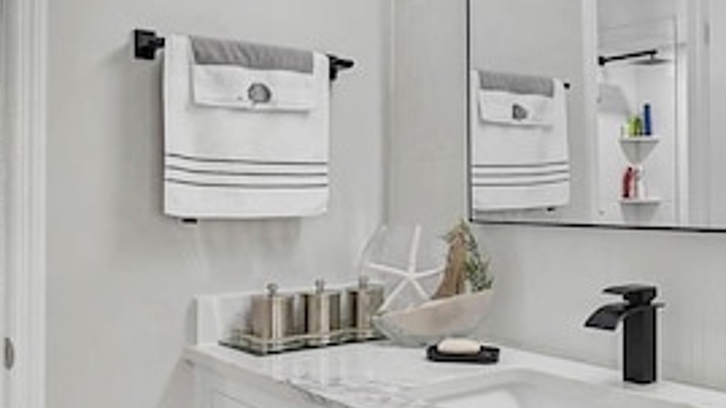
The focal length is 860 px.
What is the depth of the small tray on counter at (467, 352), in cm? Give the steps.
Edge pixels: (425, 351), (500, 355)
Physical span ≈ 15.2 cm
Apparent span = √((500 − 425)² + (355 − 351)²) = 75 px
Depth = focal length × physical span ÷ apparent span = 860 × 15.2 ÷ 75 = 174.3 cm
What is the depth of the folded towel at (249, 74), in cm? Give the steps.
Edge pixels: (188, 71), (327, 81)
Physical span ≈ 30.8 cm
Apparent span = √((327 − 188)² + (81 − 71)²) = 139 px
Depth = focal length × physical span ÷ apparent span = 860 × 30.8 ÷ 139 = 190.6 cm
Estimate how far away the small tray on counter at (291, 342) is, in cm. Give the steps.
Edge pixels: (222, 341), (378, 340)
Physical span ≈ 34.6 cm
Apparent span = √((378 − 222)² + (341 − 340)²) = 156 px
Depth = focal length × physical span ÷ apparent span = 860 × 34.6 ÷ 156 = 190.7 cm
